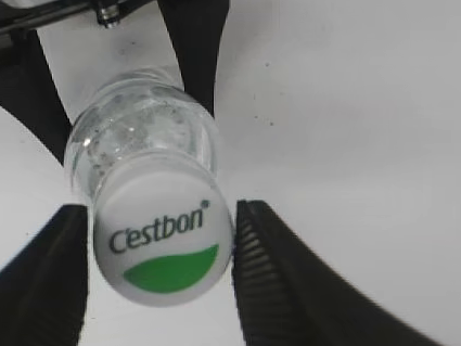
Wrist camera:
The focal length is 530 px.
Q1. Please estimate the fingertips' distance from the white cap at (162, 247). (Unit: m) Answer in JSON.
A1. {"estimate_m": 0.005}

